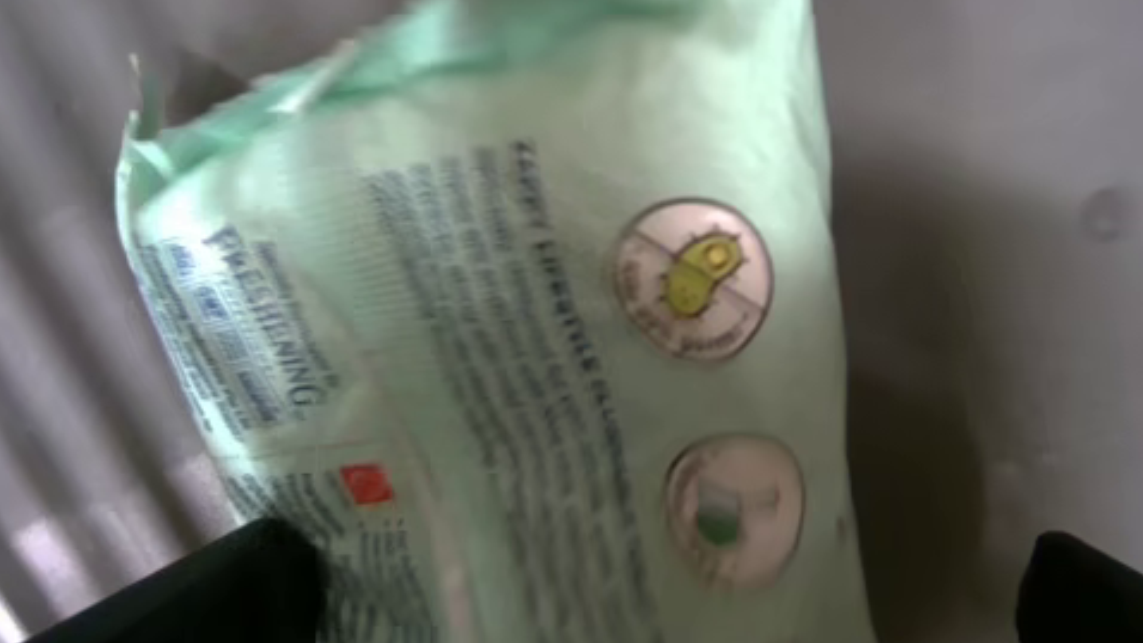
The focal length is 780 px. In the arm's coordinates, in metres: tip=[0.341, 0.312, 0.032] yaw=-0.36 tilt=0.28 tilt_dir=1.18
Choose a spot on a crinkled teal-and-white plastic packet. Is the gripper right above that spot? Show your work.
Crinkled teal-and-white plastic packet: pixel (477, 242)
Where the gripper would land: (654, 568)
Gap right in the picture ≈ -0.017 m
Gap up in the picture ≈ 0.042 m
Picture right, in the arm's axes = (cos(yaw), sin(yaw)) = (cos(-0.36), sin(-0.36)) = (0.936, -0.352)
Picture up, in the arm's axes = (-sin(yaw), cos(yaw)) = (0.352, 0.936)
Move = gap right × picture right + gap up × picture up = -0.017 × (0.936, -0.352) + 0.042 × (0.352, 0.936) = (-0.001, 0.045) m
Target = tip + move = (0.341, 0.312) + (-0.001, 0.045) = (0.340, 0.357) m
Length of the move = √((-0.001)² + 0.045²) = 0.045 m
Lined up (within 0.02 m)? 0.045 ≥ 0.02, so no
